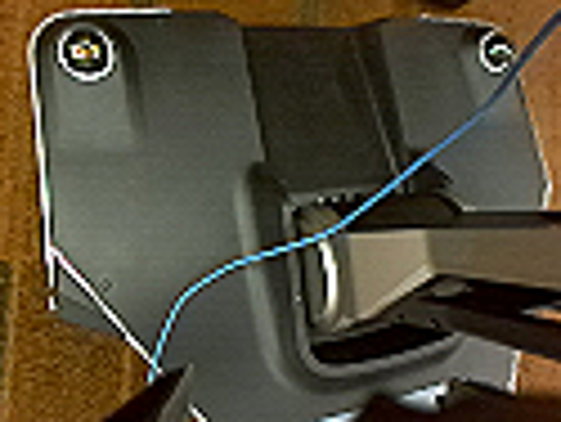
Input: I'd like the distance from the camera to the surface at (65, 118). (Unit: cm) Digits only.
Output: 39.0
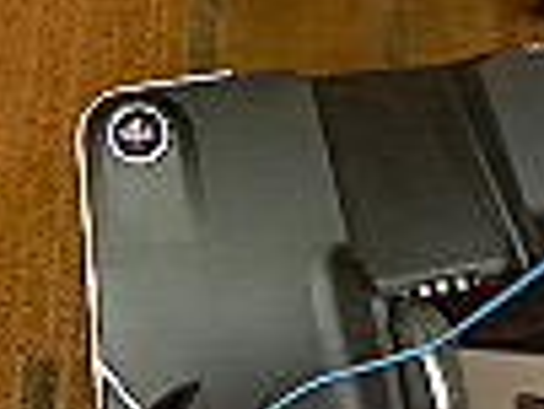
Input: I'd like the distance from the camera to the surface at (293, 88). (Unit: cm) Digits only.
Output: 48.4
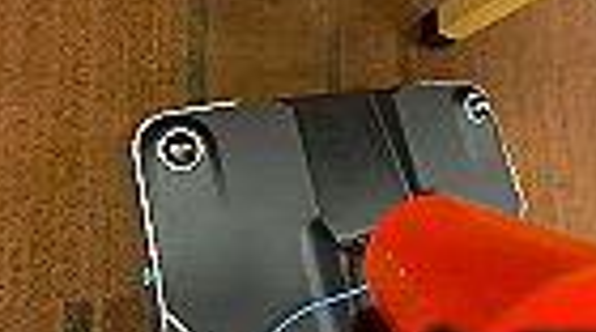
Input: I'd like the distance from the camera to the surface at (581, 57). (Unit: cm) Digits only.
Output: 135.8
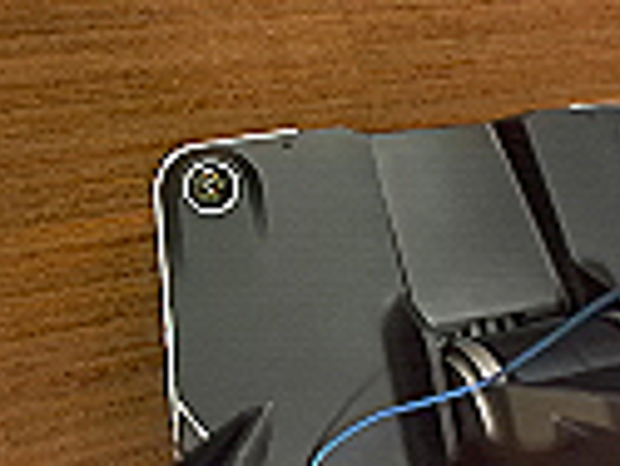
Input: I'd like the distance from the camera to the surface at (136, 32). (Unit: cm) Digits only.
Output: 76.1
